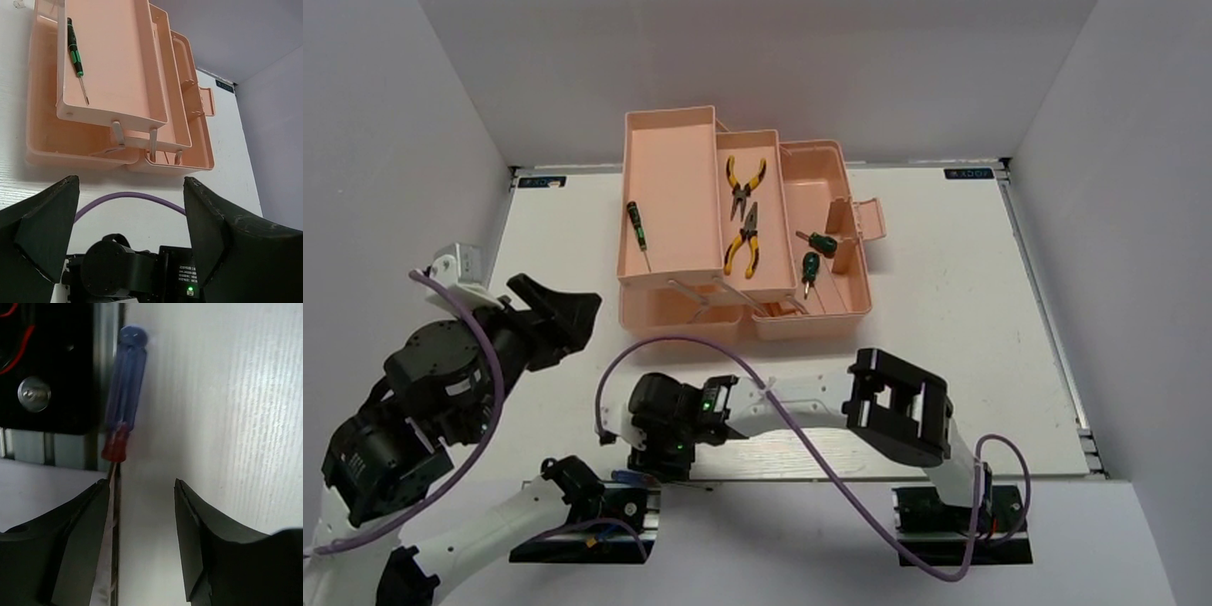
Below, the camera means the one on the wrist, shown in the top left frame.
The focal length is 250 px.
Query: Need the closer of the surface at (49, 217) and the surface at (135, 103) to the camera.
Result: the surface at (49, 217)
Query: What depth would a depth sensor at the camera report for the surface at (107, 72)? Roughly is fine.
Result: 41 centimetres
Query: Need depth of the slim black-green screwdriver @ (76, 57) from the camera. Roughly is fine.
Result: 37 centimetres
Query: distance from the slim black-green screwdriver @ (76, 57) to the surface at (264, 232)? Roughly is fine.
Result: 38 centimetres
Query: Is the surface at (125, 114) less than 20 centimetres away from where the picture was taken?
Result: no
Query: How far is the surface at (180, 149) beyond the surface at (264, 232) as seen from the camera? Roughly is fine.
Result: 45 centimetres
